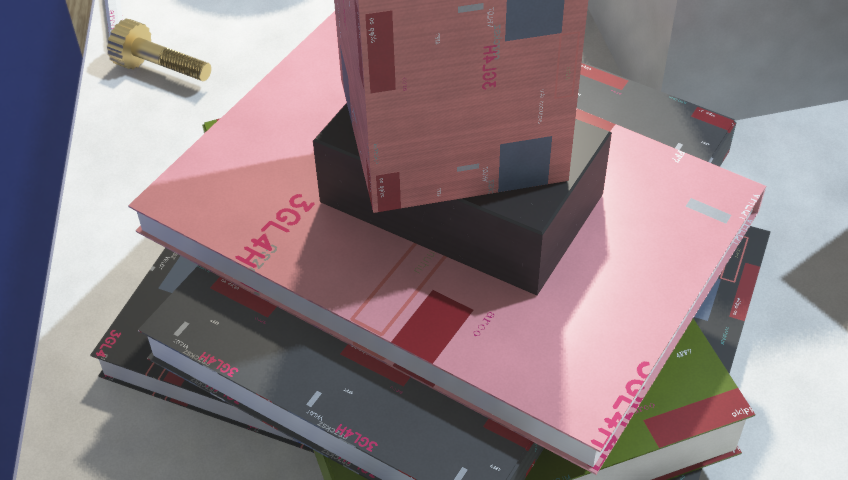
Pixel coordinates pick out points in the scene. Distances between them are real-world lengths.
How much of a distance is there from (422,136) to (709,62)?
0.22 metres

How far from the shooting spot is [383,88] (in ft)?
1.21

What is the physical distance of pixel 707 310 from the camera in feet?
1.64

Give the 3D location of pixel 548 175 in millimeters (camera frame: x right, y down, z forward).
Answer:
(42, -22, 413)

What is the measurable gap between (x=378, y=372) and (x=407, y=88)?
10.9 centimetres

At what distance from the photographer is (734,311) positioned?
500 mm

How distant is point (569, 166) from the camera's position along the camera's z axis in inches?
16.22

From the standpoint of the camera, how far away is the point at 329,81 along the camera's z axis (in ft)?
1.65

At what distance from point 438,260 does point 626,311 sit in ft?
0.23

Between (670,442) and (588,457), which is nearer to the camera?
(588,457)

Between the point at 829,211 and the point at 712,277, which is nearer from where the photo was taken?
the point at 712,277

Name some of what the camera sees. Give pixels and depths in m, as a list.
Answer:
- book [443, 306]: 0.427 m

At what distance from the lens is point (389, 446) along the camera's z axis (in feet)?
1.34

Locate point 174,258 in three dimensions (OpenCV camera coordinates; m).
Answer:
(-0.107, 0.008, 0.523)

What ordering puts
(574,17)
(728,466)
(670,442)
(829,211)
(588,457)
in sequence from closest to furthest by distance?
(574,17), (588,457), (670,442), (728,466), (829,211)

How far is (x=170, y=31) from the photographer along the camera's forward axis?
2.114 feet

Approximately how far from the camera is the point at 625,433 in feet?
1.42

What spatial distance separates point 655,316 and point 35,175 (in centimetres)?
96.0
